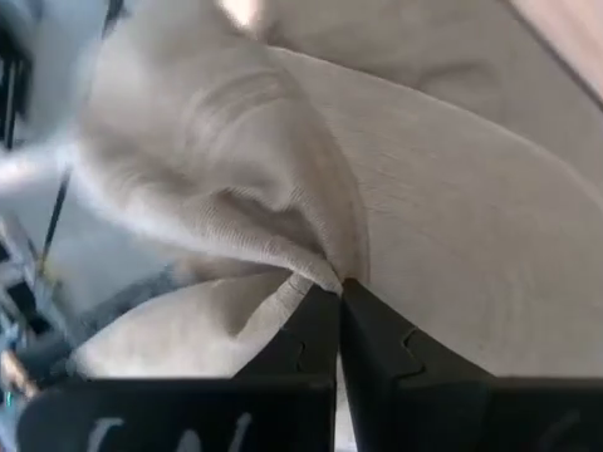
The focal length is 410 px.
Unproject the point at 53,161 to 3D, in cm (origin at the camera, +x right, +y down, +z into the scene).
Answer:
(-174.6, -45.5, 284.4)

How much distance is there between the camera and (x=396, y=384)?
0.058m

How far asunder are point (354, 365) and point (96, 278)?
3.547 meters

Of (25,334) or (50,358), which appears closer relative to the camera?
(50,358)

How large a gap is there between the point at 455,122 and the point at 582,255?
0.096 m

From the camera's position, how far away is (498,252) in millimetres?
214

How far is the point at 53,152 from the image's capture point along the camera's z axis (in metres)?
2.791

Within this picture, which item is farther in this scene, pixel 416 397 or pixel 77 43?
pixel 77 43

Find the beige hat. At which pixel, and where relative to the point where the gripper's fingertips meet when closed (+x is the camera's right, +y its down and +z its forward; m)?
(423, 215), offset (0.055, -0.026, 0.105)

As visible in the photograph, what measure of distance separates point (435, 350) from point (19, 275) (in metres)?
4.816

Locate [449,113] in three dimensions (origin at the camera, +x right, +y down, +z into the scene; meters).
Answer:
(0.081, -0.062, 0.224)

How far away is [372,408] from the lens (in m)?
0.070

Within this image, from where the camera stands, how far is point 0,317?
141.70 inches

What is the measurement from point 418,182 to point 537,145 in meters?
0.065

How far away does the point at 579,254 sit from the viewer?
0.211m

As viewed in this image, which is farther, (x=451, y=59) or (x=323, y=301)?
(x=451, y=59)

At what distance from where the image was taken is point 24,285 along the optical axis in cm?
392.8

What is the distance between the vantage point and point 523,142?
0.216 meters
